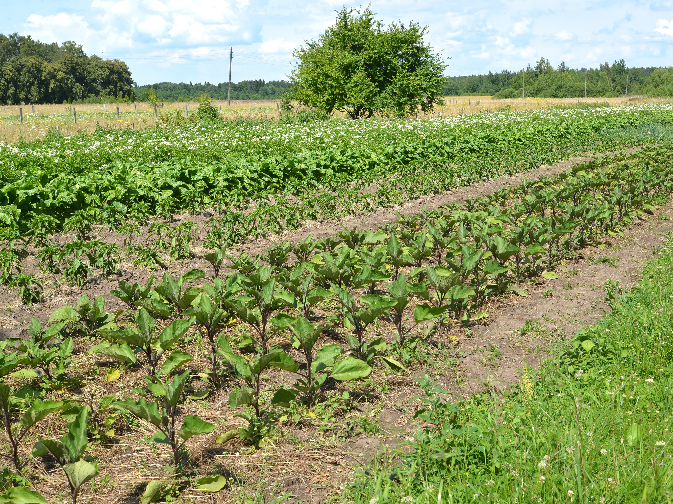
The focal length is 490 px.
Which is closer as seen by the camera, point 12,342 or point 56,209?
point 12,342

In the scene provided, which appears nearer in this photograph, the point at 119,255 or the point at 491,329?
the point at 491,329

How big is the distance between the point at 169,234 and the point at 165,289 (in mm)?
2429

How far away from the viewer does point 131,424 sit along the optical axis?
312 cm

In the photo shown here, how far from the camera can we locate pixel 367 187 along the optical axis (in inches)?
395

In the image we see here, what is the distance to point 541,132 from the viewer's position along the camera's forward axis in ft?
59.3

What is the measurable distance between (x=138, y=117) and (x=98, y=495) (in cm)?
3242

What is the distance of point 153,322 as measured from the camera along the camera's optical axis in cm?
347

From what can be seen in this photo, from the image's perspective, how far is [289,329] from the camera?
4.36 meters

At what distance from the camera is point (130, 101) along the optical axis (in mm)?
49401

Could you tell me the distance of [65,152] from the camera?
13625 mm

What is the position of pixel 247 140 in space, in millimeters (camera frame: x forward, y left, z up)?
(16463, 2935, 3692)

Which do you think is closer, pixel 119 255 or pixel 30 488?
pixel 30 488

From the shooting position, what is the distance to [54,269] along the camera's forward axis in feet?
17.9

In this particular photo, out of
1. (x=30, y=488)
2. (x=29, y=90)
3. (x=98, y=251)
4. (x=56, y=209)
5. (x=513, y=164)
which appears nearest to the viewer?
(x=30, y=488)

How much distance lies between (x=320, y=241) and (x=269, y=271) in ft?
4.78

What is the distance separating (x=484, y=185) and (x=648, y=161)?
3.61 meters

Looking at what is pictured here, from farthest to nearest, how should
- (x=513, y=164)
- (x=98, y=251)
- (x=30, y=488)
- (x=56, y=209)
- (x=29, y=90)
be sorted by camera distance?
1. (x=29, y=90)
2. (x=513, y=164)
3. (x=56, y=209)
4. (x=98, y=251)
5. (x=30, y=488)

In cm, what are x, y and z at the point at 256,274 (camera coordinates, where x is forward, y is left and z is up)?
(406, 66, -19)

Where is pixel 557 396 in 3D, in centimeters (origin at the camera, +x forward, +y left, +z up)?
(299, -136, -89)

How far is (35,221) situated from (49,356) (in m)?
3.48

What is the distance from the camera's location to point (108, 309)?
473 centimetres

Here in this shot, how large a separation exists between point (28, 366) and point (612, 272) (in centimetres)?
565
